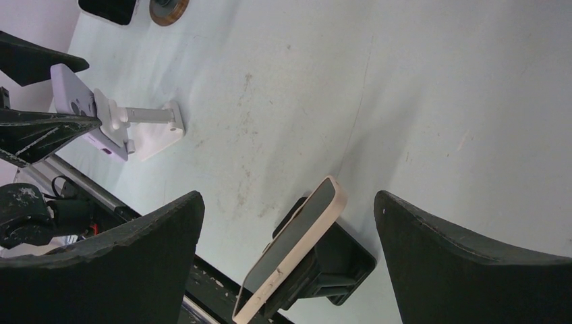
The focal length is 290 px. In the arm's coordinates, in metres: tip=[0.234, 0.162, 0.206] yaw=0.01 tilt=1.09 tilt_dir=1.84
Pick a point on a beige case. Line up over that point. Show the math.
Beige case: pixel (326, 219)
Spot straight below the gripper: (338, 199)
Gap right in the picture ≈ -0.010 m
Gap up in the picture ≈ -0.015 m
Picture right, in the arm's axes = (cos(yaw), sin(yaw)) = (cos(0.01), sin(0.01)) = (1.000, 0.010)
Picture up, in the arm's axes = (-sin(yaw), cos(yaw)) = (-0.010, 1.000)
Move = gap right * picture right + gap up * picture up = -0.010 * (1.000, 0.010) + (-0.015) * (-0.010, 1.000) = (-0.010, -0.015) m
New position = tip + move = (0.234, 0.162) + (-0.010, -0.015) = (0.224, 0.147) m
Length of the move = sqrt((-0.010)^2 + (-0.015)^2) = 0.018 m
Lined up before the move (within 0.02 m)? 0.018 < 0.02, so yes
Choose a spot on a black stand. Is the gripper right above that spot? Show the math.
Black stand: pixel (330, 275)
Spot straight below the gripper: (338, 199)
Gap right in the picture ≈ -0.024 m
Gap up in the picture ≈ -0.067 m
Picture right, in the arm's axes = (cos(yaw), sin(yaw)) = (cos(0.01), sin(0.01)) = (1.000, 0.010)
Picture up, in the arm's axes = (-sin(yaw), cos(yaw)) = (-0.010, 1.000)
Move = gap right * picture right + gap up * picture up = -0.024 * (1.000, 0.010) + (-0.067) * (-0.010, 1.000) = (-0.023, -0.067) m
New position = tip + move = (0.234, 0.162) + (-0.023, -0.067) = (0.211, 0.095) m
Length of the move = sqrt((-0.023)^2 + (-0.067)^2) = 0.071 m
Lined up (within 0.02 m)? 0.071 >= 0.02, so no
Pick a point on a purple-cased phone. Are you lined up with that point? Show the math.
Purple-cased phone: pixel (74, 102)
Spot straight below the gripper: (338, 199)
Gap right in the picture ≈ -0.278 m
Gap up in the picture ≈ 0.110 m
Picture right, in the arm's axes = (cos(yaw), sin(yaw)) = (cos(0.01), sin(0.01)) = (1.000, 0.010)
Picture up, in the arm's axes = (-sin(yaw), cos(yaw)) = (-0.010, 1.000)
Move = gap right * picture right + gap up * picture up = -0.278 * (1.000, 0.010) + 0.110 * (-0.010, 1.000) = (-0.279, 0.107) m
New position = tip + move = (0.234, 0.162) + (-0.279, 0.107) = (-0.045, 0.269) m
Length of the move = sqrt((-0.279)^2 + 0.107^2) = 0.299 m
Lined up (within 0.02 m)? 0.299 >= 0.02, so no
